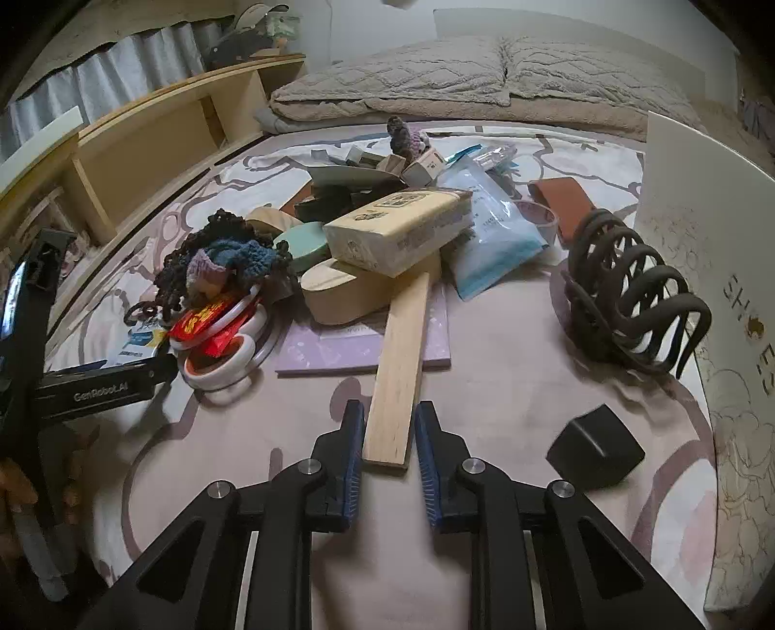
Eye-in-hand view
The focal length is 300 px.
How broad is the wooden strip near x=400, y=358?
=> 1.9 cm
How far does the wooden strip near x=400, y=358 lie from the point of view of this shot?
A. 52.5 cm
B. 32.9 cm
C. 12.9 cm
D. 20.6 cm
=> C
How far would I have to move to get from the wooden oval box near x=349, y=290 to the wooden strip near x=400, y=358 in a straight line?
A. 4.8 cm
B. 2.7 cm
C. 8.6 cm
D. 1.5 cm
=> A
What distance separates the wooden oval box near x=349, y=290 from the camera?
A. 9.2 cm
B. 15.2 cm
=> B
